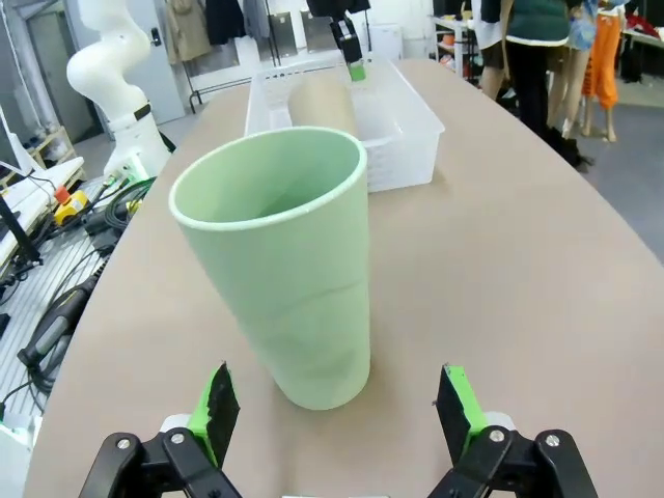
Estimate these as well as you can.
If I'm looking through this camera, how far away is point (313,122) (millimetres)? Tell me briefly.

Depth: 397 millimeters.

Point (534,237) or the green cup seen at (285,260), which one's closer? Tell me briefly.

The green cup seen at (285,260) is nearer the lens.

Which object, point (387,427) or point (87,140), has more distance to the camera? Tell me briefly.

point (87,140)

quick q: point (160,326) under 130 millimeters from the cam? Write 1 for yes and 0 for no.

0

What's the range from the camera to point (196,39) (millimetres)? Tell me briefly.

Around 3082 millimeters.

Camera-to-point (573,263) range (millimetres)? Tell me briefly.

292 millimeters or so.

what is distance between the green cup seen at (285,260) and point (534,237)
(in millimetres) Tell me briefly.

approx 285 millimeters

